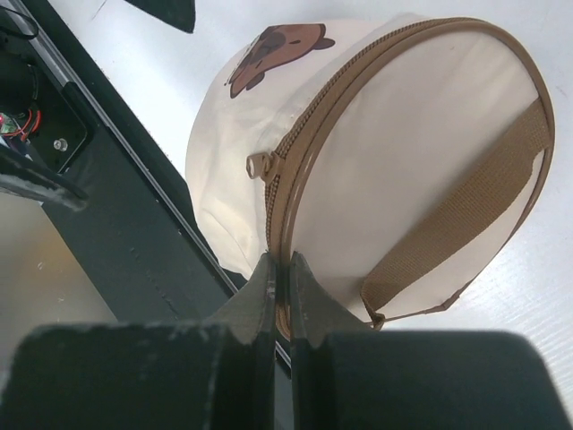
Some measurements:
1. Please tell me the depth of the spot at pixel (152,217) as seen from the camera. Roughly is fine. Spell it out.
Thirty-five centimetres
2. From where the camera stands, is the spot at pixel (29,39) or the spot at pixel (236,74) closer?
The spot at pixel (236,74)
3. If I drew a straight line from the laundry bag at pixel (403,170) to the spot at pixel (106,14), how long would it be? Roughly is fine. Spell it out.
Thirty-five centimetres
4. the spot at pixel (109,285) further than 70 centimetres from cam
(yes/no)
No
